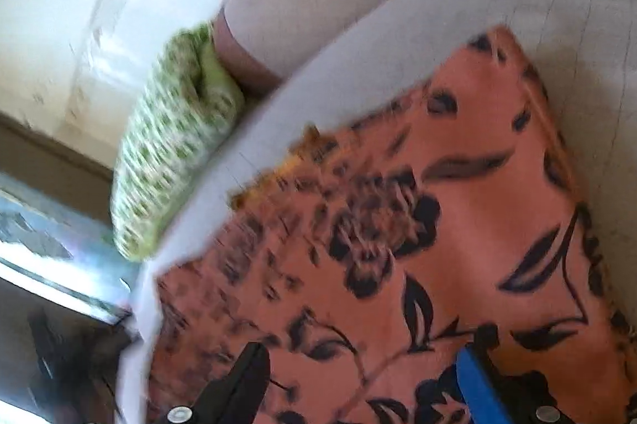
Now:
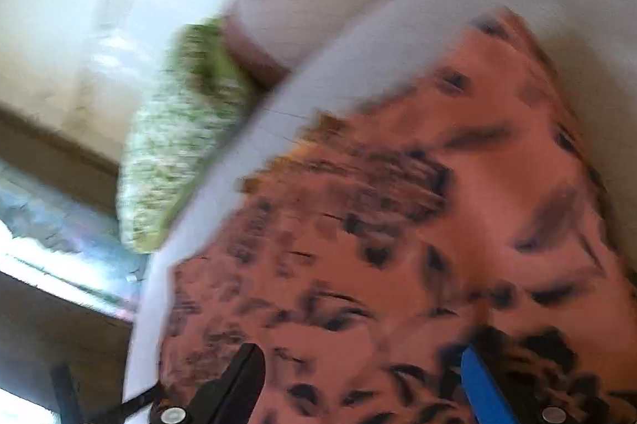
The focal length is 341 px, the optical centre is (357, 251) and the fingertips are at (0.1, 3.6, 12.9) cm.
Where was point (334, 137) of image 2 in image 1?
[322, 154]
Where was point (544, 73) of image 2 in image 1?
[535, 97]
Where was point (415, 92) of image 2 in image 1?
[403, 111]
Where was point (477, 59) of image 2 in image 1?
[466, 79]
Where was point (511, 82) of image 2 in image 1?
[501, 106]
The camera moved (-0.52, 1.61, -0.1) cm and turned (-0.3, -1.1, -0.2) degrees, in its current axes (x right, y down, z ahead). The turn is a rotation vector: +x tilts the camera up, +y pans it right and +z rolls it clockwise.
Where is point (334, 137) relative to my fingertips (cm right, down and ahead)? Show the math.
Match in image 1: (322, 154)
Lens distortion: too large to triangulate
Depth by eye: about 28.8 cm
Right of the camera: about -2.0 cm
Down from the camera: about -10.1 cm
From the fingertips = (right, down, depth) - fingertips = (-2.0, -10.1, 28.8) - (0.1, 3.6, 12.9) = (-2.1, -13.7, 15.9) cm
Would the fingertips close on that exact spot? no
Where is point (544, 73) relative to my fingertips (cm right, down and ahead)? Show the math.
Match in image 1: (535, 97)
Lens distortion: too large to triangulate
Depth by eye: about 14.0 cm
Right of the camera: about 9.8 cm
Down from the camera: about -9.4 cm
From the fingertips = (right, down, depth) - fingertips = (9.8, -9.4, 14.0) - (0.1, 3.6, 12.9) = (9.7, -13.0, 1.1) cm
Would the fingertips close on that exact spot? no
